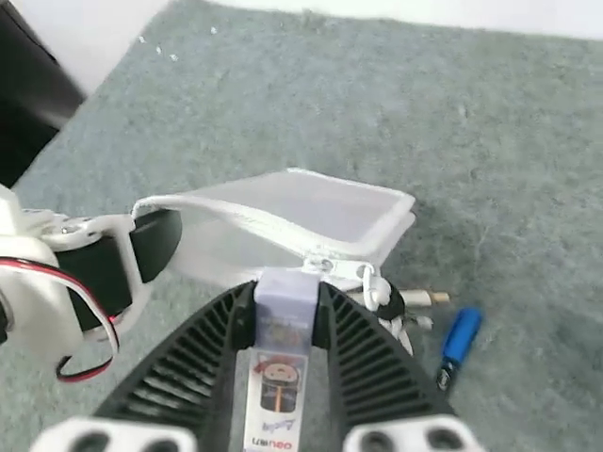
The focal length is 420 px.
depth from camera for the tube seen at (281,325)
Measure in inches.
5.0 inches
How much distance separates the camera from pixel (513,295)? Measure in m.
0.365 metres
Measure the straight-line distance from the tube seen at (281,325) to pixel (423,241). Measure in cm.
31.1 centimetres
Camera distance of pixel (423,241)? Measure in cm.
41.4 centimetres
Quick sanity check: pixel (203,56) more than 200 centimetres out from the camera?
no
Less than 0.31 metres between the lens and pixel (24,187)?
no
